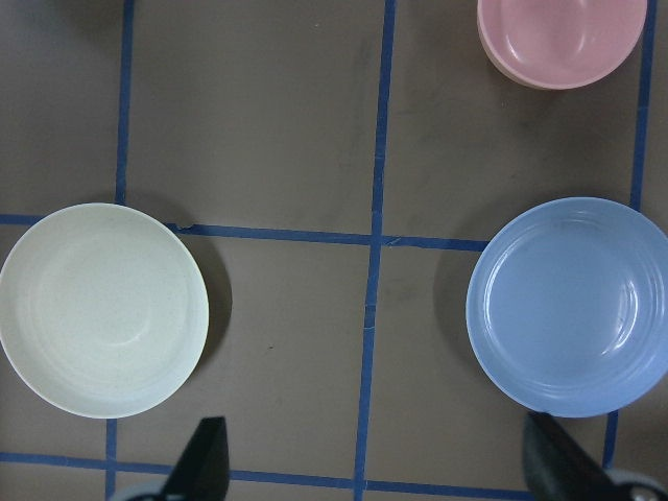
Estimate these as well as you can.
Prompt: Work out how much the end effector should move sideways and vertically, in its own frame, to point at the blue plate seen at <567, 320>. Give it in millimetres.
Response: 205 mm to the right, 41 mm down

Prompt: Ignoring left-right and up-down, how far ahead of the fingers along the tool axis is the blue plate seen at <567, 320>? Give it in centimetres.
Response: 29.5 cm

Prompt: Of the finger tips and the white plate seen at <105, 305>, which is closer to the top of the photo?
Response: The white plate seen at <105, 305>

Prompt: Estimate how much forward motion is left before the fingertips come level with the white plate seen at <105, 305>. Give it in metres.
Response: 0.305 m

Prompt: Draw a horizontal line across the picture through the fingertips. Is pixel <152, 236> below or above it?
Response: Above

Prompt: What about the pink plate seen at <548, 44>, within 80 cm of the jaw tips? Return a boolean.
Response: True

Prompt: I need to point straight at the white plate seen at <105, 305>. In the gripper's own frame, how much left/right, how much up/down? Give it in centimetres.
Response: 23.5 cm to the left, 2.9 cm down

